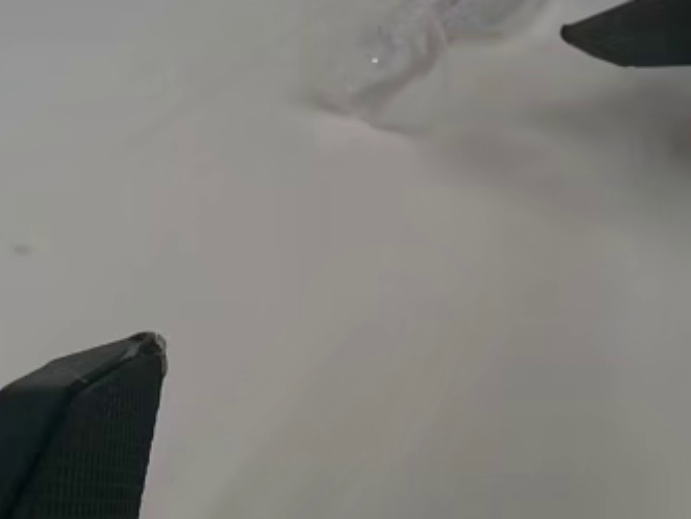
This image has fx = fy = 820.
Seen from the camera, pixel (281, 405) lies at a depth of 0.247 m.
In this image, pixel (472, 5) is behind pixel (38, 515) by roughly 0.294 m.
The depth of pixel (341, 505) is 0.218 m.
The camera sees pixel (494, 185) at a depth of 0.325 m.
